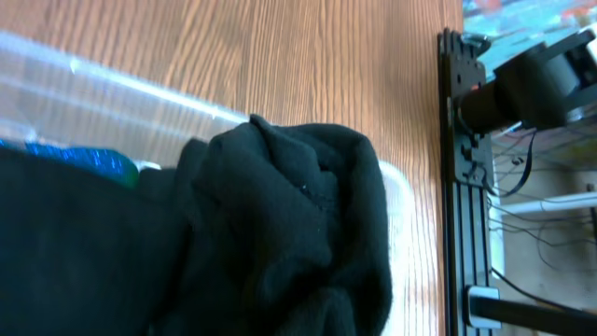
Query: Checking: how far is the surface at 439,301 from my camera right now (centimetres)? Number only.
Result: 37.2
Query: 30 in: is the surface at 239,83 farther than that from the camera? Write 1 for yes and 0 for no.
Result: 0
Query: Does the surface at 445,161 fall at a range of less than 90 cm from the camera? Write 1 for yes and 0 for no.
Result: 1
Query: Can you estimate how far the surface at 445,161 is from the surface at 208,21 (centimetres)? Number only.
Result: 35.6
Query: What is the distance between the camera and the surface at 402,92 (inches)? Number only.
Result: 17.0
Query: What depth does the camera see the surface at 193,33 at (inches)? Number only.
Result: 13.5
